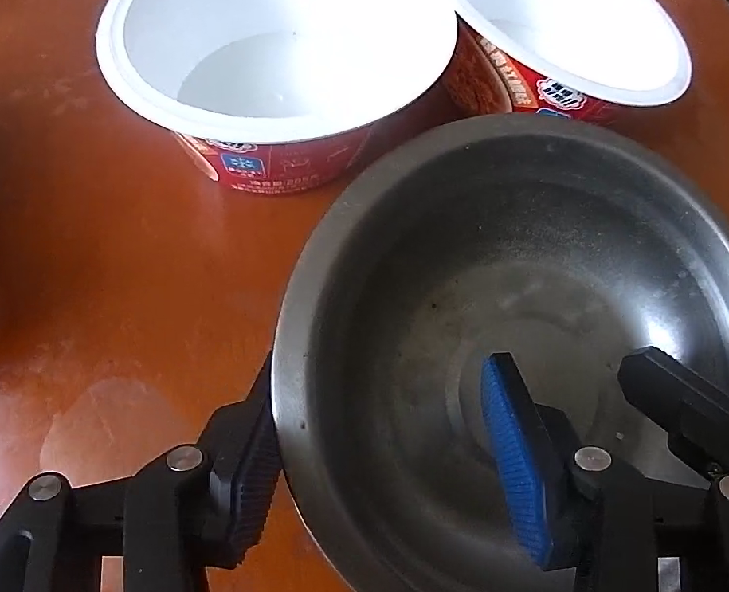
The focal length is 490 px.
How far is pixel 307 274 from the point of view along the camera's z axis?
10.6 cm

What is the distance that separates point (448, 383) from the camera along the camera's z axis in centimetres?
14.3

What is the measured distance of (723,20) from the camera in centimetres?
25.9

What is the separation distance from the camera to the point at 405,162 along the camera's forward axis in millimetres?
118

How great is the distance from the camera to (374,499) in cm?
11.6

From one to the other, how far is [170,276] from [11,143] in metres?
0.099

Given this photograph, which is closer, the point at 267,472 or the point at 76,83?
the point at 267,472

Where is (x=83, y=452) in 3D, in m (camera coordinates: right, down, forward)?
(-0.084, 0.049, 0.126)

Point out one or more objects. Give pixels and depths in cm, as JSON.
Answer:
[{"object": "steel bowl", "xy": [486, 266], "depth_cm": 15.1}, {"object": "round table", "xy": [87, 249], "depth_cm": 14.7}]

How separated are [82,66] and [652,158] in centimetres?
22.5

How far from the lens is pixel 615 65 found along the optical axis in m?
0.174

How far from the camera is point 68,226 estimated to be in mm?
148

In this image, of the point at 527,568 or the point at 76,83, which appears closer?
the point at 527,568

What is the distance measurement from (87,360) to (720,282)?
7.84 inches

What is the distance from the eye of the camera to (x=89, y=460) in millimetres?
125

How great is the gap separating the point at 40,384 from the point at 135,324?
0.039 m

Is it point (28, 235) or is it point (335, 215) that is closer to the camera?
point (335, 215)

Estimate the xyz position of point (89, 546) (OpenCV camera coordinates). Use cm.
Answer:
(-5.0, 4.7, 7.1)
